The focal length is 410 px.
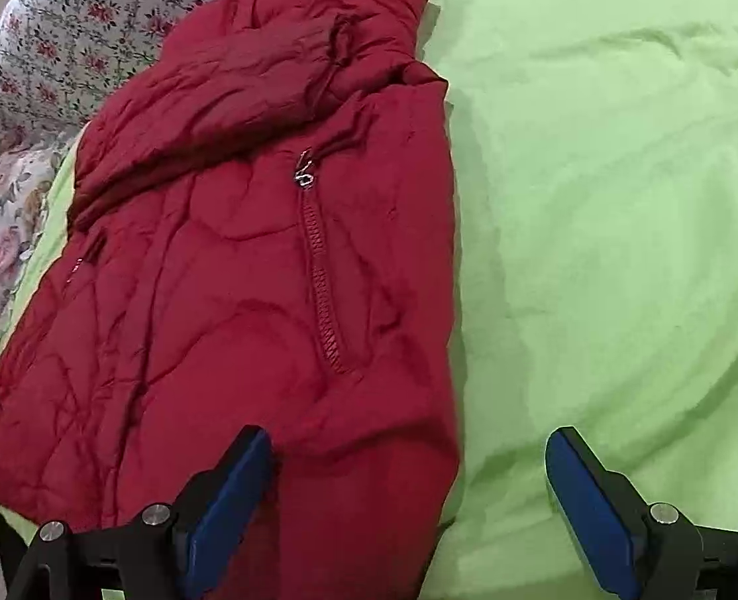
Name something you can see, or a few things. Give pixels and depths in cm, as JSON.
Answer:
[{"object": "lime-green cotton sheet", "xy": [696, 164], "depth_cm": 15.1}, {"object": "red quilted puffer jacket", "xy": [239, 290], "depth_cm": 21.9}]

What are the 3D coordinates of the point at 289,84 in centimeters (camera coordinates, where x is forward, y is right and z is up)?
(27.1, -6.2, 16.1)

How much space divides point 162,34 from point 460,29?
0.484 m

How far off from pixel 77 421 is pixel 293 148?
10.11 inches

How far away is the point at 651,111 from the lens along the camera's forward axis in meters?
0.181

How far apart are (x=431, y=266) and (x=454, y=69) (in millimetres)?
212

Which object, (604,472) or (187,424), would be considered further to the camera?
(187,424)

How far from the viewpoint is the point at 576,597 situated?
9.4cm

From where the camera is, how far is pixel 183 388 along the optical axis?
19.5cm

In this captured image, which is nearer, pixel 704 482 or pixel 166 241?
pixel 704 482

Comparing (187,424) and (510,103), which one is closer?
(187,424)

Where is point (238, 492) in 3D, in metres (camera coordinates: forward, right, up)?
(0.094, -0.035, -0.050)

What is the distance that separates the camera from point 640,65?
0.202 m

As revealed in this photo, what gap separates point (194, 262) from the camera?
254mm

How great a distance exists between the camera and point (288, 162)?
10.54 inches

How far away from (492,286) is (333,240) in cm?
7.9

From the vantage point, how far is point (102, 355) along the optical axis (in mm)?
263

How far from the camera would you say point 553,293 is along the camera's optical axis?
0.519 ft
